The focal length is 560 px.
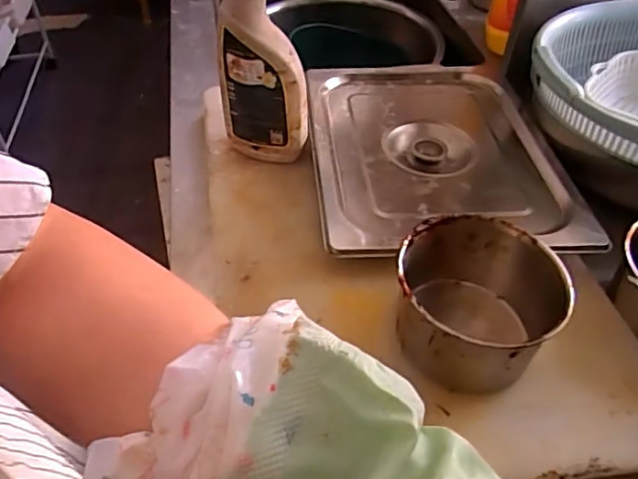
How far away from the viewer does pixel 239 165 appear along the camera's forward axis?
0.64 m

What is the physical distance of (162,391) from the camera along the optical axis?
192 mm

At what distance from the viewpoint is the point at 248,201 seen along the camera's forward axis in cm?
60.8

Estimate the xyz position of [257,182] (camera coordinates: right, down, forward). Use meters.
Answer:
(-0.071, -0.065, 0.617)

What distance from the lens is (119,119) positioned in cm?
213.8

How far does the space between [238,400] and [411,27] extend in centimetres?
99.3

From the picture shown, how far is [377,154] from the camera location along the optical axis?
0.62 metres

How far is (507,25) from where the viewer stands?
79.7cm

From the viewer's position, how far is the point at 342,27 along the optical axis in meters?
1.07

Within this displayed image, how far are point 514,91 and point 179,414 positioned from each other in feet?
2.20

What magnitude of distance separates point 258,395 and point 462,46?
103.0cm

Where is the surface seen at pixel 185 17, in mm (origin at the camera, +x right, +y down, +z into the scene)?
(-246, -407, 968)

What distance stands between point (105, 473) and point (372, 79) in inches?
24.33

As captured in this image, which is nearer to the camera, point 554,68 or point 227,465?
point 227,465

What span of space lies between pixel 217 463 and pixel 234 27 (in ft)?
1.49

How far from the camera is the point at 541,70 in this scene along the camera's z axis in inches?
25.17

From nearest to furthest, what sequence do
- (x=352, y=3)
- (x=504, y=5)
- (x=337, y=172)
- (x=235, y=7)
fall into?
(x=235, y=7), (x=337, y=172), (x=504, y=5), (x=352, y=3)

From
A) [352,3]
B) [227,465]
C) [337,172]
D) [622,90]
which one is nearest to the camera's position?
[227,465]

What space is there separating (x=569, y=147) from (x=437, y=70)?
196 mm

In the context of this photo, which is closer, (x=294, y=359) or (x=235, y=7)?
(x=294, y=359)

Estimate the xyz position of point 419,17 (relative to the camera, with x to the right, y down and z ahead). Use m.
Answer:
(0.187, -0.420, 1.036)

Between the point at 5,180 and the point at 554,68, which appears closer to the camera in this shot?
the point at 5,180

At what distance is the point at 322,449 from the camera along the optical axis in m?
0.20
